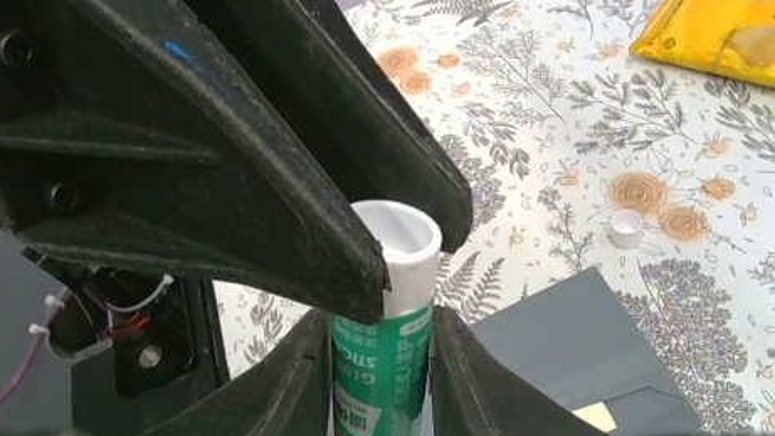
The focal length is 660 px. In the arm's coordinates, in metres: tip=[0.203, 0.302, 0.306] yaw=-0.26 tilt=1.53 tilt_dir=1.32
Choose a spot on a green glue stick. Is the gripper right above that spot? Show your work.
Green glue stick: at (377, 359)
Spot straight below the gripper: (381, 321)
Error right in the picture ≈ 0.005 m
Error up in the picture ≈ -0.018 m
Picture right, in the arm's axes = (cos(yaw), sin(yaw)) = (cos(-0.26), sin(-0.26)) = (0.966, -0.257)
Picture up, in the arm's axes = (-sin(yaw), cos(yaw)) = (0.257, 0.966)
Move = error right * picture right + error up * picture up = 0.005 * (0.966, -0.257) + (-0.018) * (0.257, 0.966) = (0.000, -0.019) m
New position = tip + move = (0.203, 0.302) + (0.000, -0.019) = (0.203, 0.283) m
Distance to move = sqrt(0.000^2 + (-0.019)^2) = 0.019 m
Lined up (within 0.02 m)? 0.019 < 0.02, so yes
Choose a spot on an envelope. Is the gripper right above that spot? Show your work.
Envelope: at (572, 339)
Spot straight below the gripper: (381, 321)
Error right in the picture ≈ 0.043 m
Error up in the picture ≈ 0.139 m (measured parallel to the ground, though from here the point appears below the landing spot)
Picture right, in the arm's axes = (cos(yaw), sin(yaw)) = (cos(-0.26), sin(-0.26)) = (0.966, -0.257)
Picture up, in the arm's axes = (-sin(yaw), cos(yaw)) = (0.257, 0.966)
Move = error right * picture right + error up * picture up = 0.043 * (0.966, -0.257) + 0.139 * (0.257, 0.966) = (0.077, 0.123) m
New position = tip + move = (0.203, 0.302) + (0.077, 0.123) = (0.280, 0.425) m
Distance to move = sqrt(0.077^2 + 0.123^2) = 0.145 m
Lined up (within 0.02 m)? 0.145 >= 0.02, so no
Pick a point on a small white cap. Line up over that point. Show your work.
Small white cap: at (627, 224)
Spot straight below the gripper: (381, 321)
Error right in the picture ≈ 0.095 m
Error up in the picture ≈ 0.212 m
Picture right, in the arm's axes = (cos(yaw), sin(yaw)) = (cos(-0.26), sin(-0.26)) = (0.966, -0.257)
Picture up, in the arm's axes = (-sin(yaw), cos(yaw)) = (0.257, 0.966)
Move = error right * picture right + error up * picture up = 0.095 * (0.966, -0.257) + 0.212 * (0.257, 0.966) = (0.146, 0.180) m
New position = tip + move = (0.203, 0.302) + (0.146, 0.180) = (0.349, 0.482) m
Distance to move = sqrt(0.146^2 + 0.180^2) = 0.232 m
Lined up before the move (within 0.02 m)? 0.232 >= 0.02, so no
